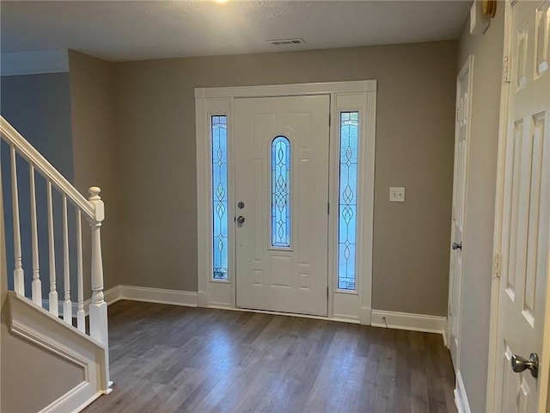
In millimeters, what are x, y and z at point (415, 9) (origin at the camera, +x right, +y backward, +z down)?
(873, -2705, -1226)

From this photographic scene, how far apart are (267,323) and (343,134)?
1.78m

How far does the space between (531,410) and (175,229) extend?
11.6 feet

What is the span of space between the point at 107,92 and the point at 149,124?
50 cm

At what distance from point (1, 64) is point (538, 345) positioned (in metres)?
4.56

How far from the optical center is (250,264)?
4.12 metres

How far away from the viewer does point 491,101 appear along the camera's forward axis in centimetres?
197

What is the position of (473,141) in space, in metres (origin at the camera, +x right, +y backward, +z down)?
(1.13, -2.49, -0.37)

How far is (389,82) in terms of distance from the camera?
3.57 meters

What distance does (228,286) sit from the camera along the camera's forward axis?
4203 millimetres

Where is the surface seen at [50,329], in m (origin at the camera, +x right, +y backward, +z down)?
(-1.20, -2.33, 0.66)

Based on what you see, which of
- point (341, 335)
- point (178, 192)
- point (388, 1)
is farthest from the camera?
point (178, 192)

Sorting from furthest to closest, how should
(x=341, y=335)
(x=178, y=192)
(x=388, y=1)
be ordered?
(x=178, y=192) > (x=341, y=335) > (x=388, y=1)

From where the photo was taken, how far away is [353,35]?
3.28 m

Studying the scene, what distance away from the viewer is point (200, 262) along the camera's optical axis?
4238 mm

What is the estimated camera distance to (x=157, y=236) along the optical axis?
4.37m

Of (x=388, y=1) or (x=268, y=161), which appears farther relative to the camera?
(x=268, y=161)

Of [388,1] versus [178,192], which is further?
[178,192]

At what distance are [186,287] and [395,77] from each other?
274 centimetres

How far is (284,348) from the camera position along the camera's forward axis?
3.34m

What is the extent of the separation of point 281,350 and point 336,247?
104 centimetres

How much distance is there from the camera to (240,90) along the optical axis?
12.9 ft
